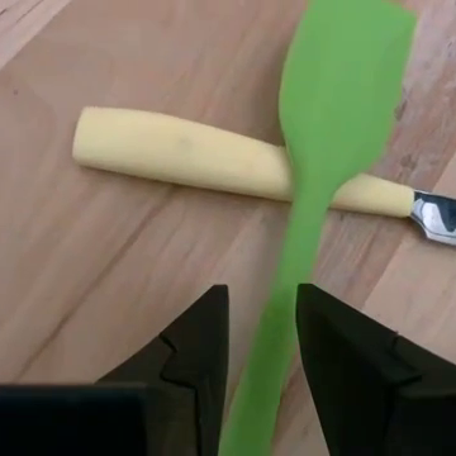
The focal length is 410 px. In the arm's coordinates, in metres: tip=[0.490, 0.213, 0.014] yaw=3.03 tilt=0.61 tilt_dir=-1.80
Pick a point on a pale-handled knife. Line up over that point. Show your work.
Pale-handled knife: at (156, 146)
Where the gripper would land: (260, 297)
Gap right in the picture ≈ -0.028 m
Gap up in the picture ≈ 0.034 m
Picture right, in the arm's axes = (cos(yaw), sin(yaw)) = (cos(3.03), sin(3.03)) = (-0.994, 0.111)
Picture up, in the arm's axes = (-sin(yaw), cos(yaw)) = (-0.111, -0.994)
Move = gap right × picture right + gap up × picture up = -0.028 × (-0.994, 0.111) + 0.034 × (-0.111, -0.994) = (0.024, -0.037) m
New position = tip + move = (0.490, 0.213) + (0.024, -0.037) = (0.514, 0.176) m
Distance to move = √(0.024² + (-0.037)²) = 0.044 m
Already lined up (within 0.02 m)? 0.044 ≥ 0.02, so no
